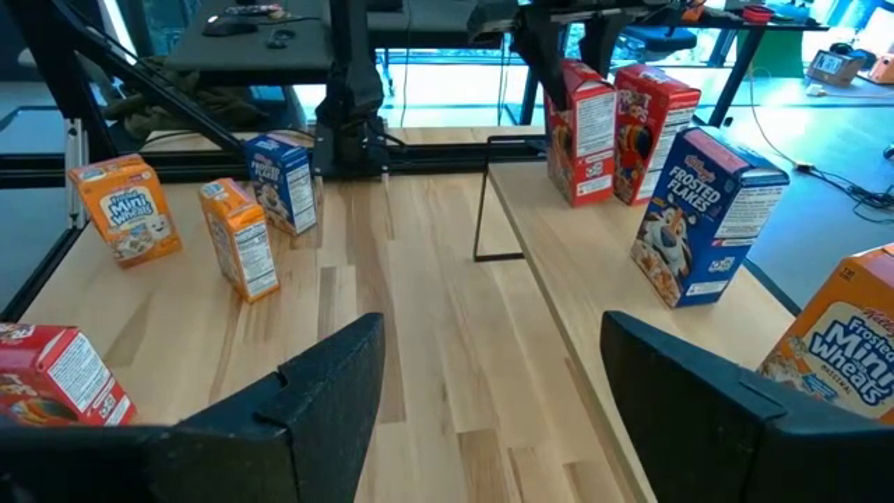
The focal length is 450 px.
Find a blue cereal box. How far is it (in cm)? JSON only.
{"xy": [721, 183], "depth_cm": 30.4}
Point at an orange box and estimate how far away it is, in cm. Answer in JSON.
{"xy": [233, 214], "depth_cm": 46.4}
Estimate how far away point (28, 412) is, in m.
0.348
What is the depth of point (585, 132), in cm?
41.5
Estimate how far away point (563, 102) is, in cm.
41.9
